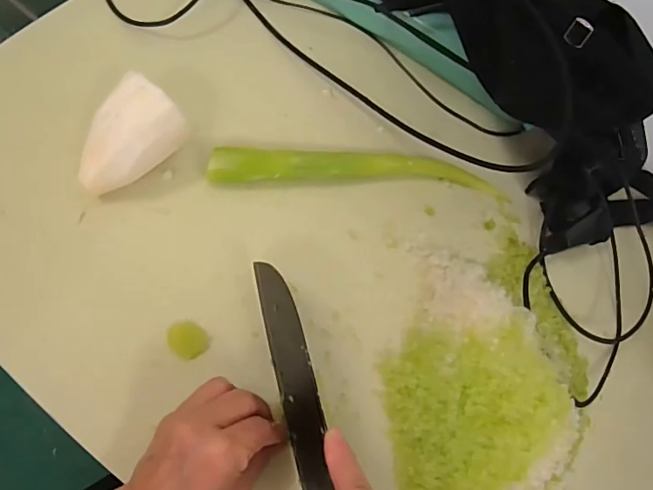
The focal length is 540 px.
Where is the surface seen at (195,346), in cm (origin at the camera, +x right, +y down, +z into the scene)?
(-8.5, 6.6, 34.0)

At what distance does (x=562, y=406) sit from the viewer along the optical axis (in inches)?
13.96

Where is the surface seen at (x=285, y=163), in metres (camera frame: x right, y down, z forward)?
(-0.030, -0.062, 0.406)

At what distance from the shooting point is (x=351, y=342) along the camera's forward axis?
38.2 centimetres

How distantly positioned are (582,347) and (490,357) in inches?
5.55

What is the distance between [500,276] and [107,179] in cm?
31.7

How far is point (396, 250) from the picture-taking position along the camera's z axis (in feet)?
1.395

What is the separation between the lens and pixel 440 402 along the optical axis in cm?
36.3

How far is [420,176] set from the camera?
45.8cm

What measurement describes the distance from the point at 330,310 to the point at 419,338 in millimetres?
69

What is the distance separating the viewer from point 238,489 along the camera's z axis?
27.2 centimetres

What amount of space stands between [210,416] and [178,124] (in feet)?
0.641

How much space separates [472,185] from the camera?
481 mm

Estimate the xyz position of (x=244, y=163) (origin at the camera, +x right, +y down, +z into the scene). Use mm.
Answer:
(-59, -60, 389)

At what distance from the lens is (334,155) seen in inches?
16.81

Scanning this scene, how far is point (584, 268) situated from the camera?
1.635 feet
